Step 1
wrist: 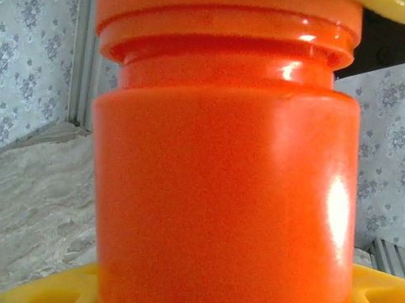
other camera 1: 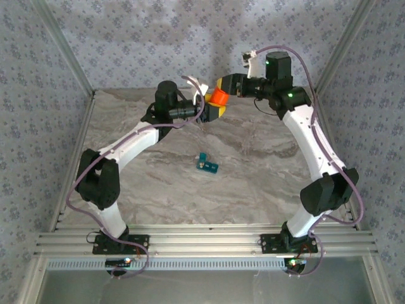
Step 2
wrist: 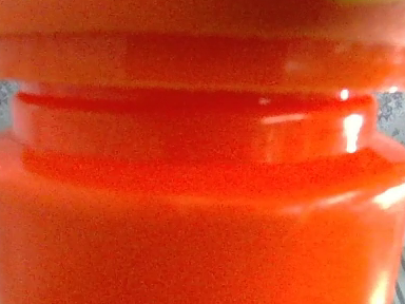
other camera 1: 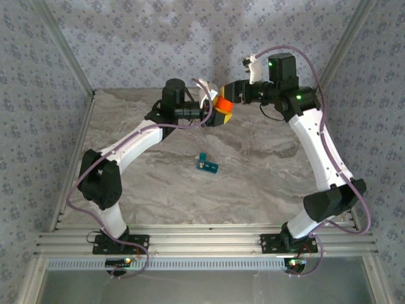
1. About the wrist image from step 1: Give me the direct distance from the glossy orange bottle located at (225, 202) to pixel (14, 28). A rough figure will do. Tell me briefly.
My estimate is 58 cm.
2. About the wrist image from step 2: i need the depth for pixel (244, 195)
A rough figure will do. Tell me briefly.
It's about 4 cm away.
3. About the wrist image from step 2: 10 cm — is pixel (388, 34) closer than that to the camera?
yes
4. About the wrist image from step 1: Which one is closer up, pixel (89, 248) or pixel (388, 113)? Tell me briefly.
Pixel (89, 248).
